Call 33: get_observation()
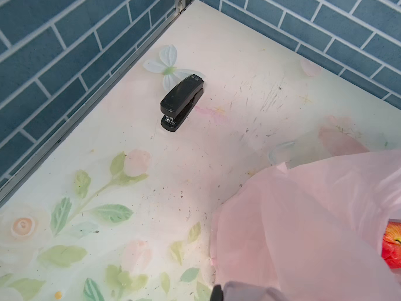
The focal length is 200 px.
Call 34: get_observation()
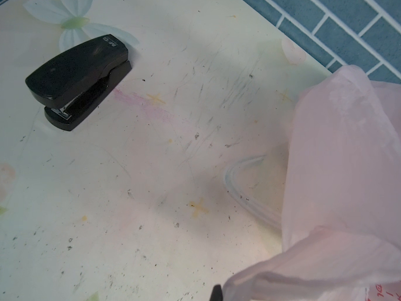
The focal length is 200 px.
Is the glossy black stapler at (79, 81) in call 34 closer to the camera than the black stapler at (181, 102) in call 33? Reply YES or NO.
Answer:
YES
